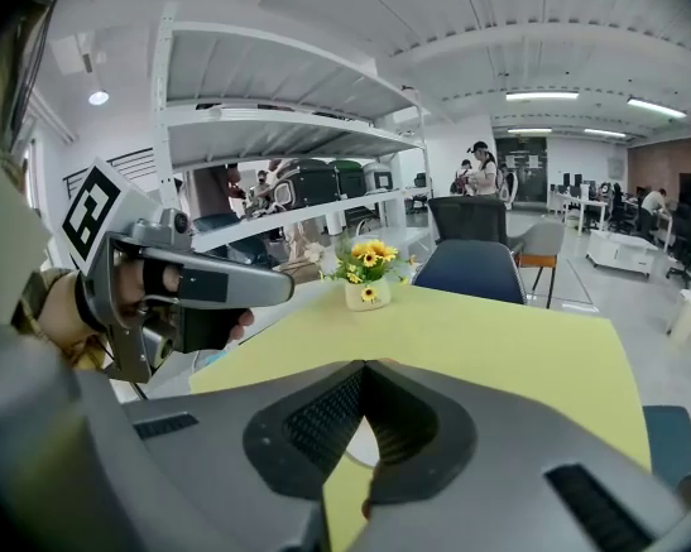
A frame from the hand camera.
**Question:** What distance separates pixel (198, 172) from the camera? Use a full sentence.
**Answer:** From the viewpoint of this photo, pixel (198, 172) is 0.970 metres away.

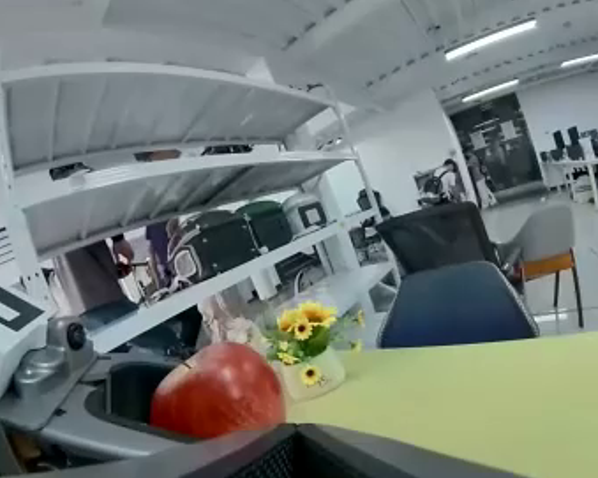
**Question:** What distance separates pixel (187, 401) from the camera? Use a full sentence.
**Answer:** From the viewpoint of this photo, pixel (187, 401) is 0.112 metres away.

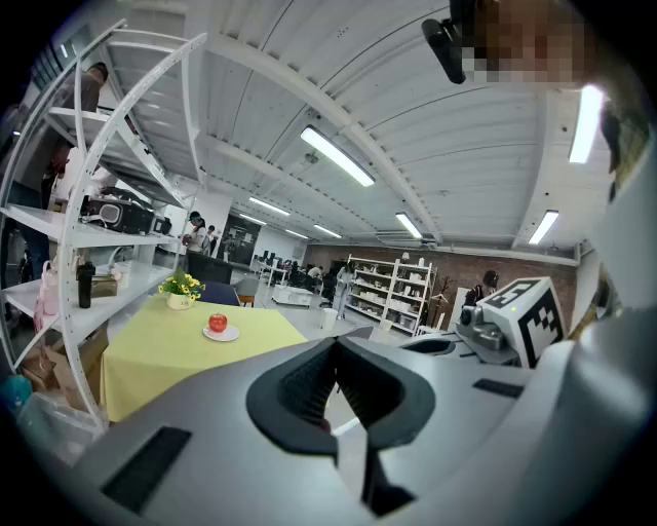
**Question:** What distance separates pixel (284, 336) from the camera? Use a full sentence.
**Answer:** From the viewpoint of this photo, pixel (284, 336) is 0.748 metres away.

